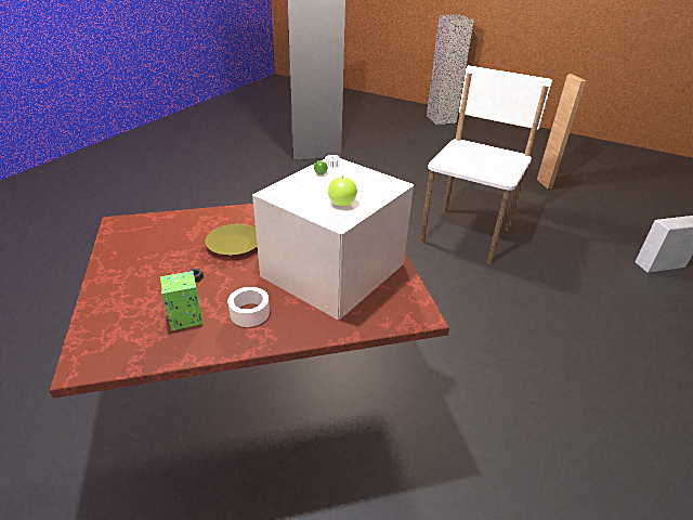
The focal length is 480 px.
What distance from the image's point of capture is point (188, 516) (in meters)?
1.446

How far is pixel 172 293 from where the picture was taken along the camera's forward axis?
115.8 centimetres

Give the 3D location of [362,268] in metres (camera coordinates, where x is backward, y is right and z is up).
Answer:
(-1.264, 0.041, -0.021)

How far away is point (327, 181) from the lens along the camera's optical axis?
1.325 meters

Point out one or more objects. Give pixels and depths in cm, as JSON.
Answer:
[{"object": "plate", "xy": [232, 239], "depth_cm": 155.2}, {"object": "box", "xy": [181, 300], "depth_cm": 117.9}]

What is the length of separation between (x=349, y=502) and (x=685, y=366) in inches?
59.48

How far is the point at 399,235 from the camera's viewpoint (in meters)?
1.372

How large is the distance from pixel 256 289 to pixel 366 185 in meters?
0.409

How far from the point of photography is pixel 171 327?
3.989 feet

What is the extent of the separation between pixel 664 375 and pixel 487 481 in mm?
947

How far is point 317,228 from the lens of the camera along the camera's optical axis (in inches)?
45.36

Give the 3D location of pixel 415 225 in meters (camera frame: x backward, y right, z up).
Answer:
(-2.810, 0.401, 0.199)

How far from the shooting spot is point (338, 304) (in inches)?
48.93

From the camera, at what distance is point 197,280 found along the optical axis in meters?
1.377

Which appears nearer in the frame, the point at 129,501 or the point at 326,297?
the point at 326,297

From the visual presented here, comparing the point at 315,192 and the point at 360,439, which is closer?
the point at 315,192

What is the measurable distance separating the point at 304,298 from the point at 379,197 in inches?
13.40

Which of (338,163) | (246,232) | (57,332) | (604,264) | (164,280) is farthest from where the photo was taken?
(604,264)
